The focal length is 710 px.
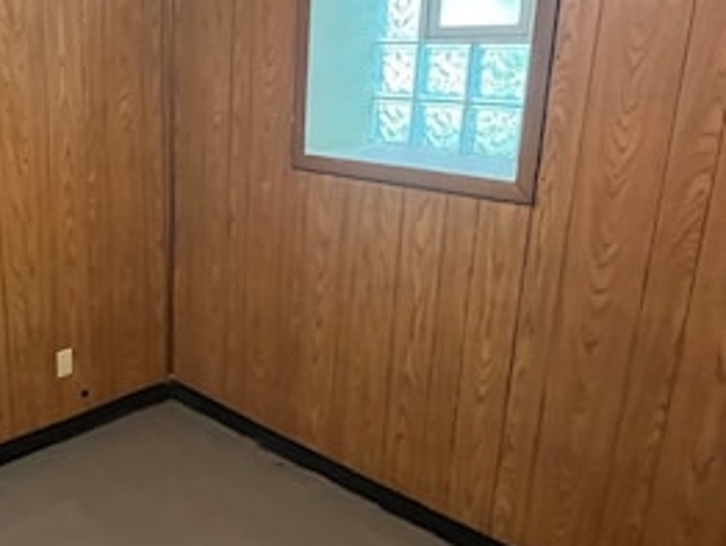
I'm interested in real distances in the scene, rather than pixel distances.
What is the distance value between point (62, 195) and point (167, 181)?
1.70ft

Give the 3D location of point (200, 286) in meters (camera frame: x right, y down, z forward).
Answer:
(-0.72, 0.06, 2.99)

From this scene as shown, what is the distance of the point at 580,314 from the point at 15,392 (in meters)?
1.98

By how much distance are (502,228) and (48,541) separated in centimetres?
173

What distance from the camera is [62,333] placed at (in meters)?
2.68

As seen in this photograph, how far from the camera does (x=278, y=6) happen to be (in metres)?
2.44

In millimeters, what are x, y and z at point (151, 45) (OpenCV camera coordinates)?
(-856, -914, 2690)

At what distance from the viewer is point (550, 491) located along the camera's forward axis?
228cm

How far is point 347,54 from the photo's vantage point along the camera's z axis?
2497mm

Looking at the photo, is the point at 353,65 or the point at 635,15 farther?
the point at 353,65

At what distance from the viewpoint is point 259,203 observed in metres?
2.69

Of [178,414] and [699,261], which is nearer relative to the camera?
[699,261]

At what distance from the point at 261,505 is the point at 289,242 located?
3.12 feet

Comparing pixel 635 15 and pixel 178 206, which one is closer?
pixel 635 15

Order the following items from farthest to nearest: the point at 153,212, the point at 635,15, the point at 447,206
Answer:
the point at 153,212
the point at 447,206
the point at 635,15

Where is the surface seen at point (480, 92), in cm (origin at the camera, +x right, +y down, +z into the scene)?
(34, -60, 247)

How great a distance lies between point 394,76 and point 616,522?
5.01 ft

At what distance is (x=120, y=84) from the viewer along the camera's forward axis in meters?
2.62

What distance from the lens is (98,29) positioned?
248cm

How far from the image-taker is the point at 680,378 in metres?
2.03

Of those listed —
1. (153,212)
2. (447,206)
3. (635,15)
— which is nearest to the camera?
(635,15)

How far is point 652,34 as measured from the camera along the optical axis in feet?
6.18

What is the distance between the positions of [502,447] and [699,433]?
1.70 ft
